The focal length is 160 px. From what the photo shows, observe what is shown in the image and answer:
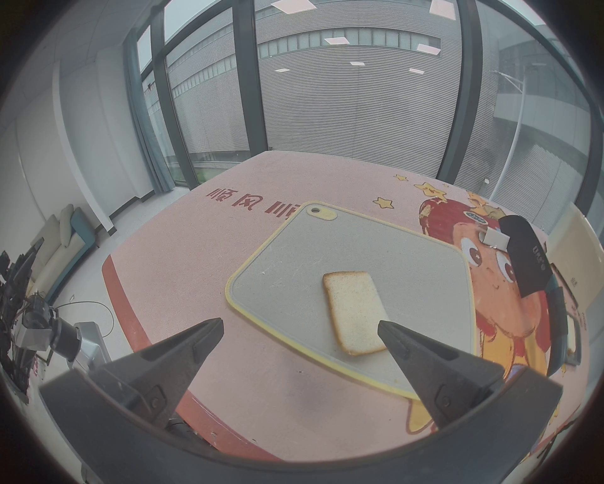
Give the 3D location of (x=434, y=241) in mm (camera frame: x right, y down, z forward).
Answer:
(192, -1, 197)

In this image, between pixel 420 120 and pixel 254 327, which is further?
pixel 420 120

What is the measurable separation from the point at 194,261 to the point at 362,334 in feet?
0.695

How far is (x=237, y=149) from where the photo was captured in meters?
1.504

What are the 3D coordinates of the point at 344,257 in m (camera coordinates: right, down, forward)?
(0.050, 0.017, 0.186)

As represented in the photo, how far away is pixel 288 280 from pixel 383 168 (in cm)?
41.4

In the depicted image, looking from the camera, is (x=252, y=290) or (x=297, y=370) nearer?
(x=297, y=370)

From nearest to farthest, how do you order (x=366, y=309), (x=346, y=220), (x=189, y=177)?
(x=366, y=309)
(x=346, y=220)
(x=189, y=177)

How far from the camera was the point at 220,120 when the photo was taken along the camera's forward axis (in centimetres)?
134.3

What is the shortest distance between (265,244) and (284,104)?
138.1 cm

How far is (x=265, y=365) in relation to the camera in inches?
4.42

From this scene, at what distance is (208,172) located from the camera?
1.960 metres

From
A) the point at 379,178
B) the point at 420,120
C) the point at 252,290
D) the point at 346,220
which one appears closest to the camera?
the point at 252,290

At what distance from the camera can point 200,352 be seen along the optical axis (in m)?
0.068

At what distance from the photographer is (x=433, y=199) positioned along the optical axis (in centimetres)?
28.6

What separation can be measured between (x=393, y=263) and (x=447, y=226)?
15.9 centimetres

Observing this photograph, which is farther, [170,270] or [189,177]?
[189,177]

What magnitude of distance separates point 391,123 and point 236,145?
4.687 feet

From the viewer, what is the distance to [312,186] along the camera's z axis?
1.058 feet

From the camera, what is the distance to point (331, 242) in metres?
0.205

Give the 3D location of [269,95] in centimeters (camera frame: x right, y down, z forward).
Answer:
(-25.9, -118.7, 103.3)

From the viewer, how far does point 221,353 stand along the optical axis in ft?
0.387

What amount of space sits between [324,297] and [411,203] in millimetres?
257
